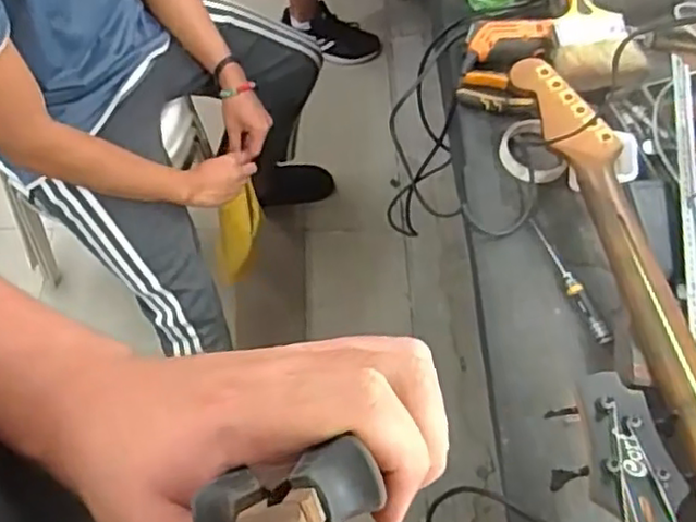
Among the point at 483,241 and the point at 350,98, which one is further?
the point at 350,98

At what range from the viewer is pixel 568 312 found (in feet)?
2.703

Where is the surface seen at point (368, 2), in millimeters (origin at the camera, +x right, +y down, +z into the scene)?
(58, -745, 2152)

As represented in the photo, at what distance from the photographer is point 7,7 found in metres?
0.884

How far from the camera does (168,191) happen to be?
1091 mm

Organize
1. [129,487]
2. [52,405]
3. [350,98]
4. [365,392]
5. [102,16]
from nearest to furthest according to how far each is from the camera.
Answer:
[365,392] < [129,487] < [52,405] < [102,16] < [350,98]

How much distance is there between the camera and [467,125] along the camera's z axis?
0.952 meters

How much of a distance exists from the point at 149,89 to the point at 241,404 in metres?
1.011

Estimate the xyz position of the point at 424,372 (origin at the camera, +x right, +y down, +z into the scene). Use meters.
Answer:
(0.025, 0.037, 0.237)

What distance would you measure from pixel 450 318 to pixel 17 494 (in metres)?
1.486

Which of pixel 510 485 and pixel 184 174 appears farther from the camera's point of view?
pixel 184 174

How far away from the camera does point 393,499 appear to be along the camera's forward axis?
0.216 metres

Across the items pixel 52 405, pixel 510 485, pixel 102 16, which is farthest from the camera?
pixel 102 16

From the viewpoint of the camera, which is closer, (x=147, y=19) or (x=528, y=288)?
(x=528, y=288)

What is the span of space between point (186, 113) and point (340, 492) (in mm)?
1189

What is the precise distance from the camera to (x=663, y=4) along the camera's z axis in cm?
105.9

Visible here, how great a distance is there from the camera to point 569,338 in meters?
0.807

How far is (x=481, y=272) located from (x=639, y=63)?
0.346 m

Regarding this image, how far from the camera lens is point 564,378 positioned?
2.560ft

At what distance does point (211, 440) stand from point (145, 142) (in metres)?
1.001

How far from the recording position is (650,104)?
0.956 meters

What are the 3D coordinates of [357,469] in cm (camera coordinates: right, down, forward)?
(0.3, 6.2, 21.1)

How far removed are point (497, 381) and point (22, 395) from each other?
579 millimetres
